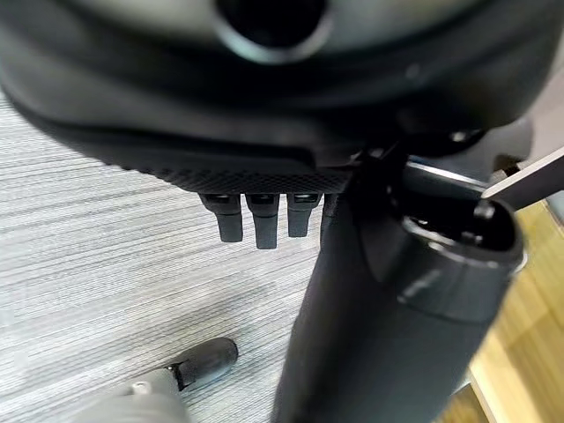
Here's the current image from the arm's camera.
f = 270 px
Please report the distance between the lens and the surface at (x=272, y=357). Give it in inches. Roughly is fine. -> Roughly 22 in.
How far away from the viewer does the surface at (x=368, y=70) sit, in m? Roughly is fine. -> Roughly 0.05 m.
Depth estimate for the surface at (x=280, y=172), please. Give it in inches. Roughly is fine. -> Roughly 3 in.
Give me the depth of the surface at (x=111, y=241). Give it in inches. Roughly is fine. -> Roughly 20 in.
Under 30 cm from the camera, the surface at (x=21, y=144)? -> No.
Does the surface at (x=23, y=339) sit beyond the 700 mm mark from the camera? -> No.
